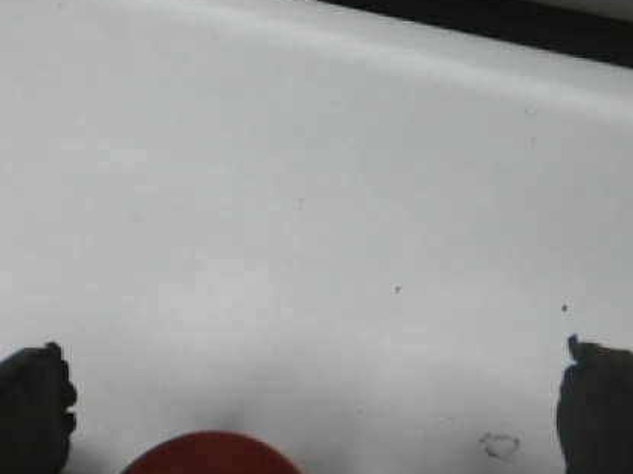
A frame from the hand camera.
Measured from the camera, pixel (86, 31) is 239mm away.
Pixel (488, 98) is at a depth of 224mm.
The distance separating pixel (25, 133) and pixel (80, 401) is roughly 84mm.
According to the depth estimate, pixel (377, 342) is 199mm from the camera.
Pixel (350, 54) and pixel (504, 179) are 62mm apart.
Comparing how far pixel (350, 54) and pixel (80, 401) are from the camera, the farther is pixel (350, 54).
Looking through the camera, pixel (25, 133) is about 227mm away.
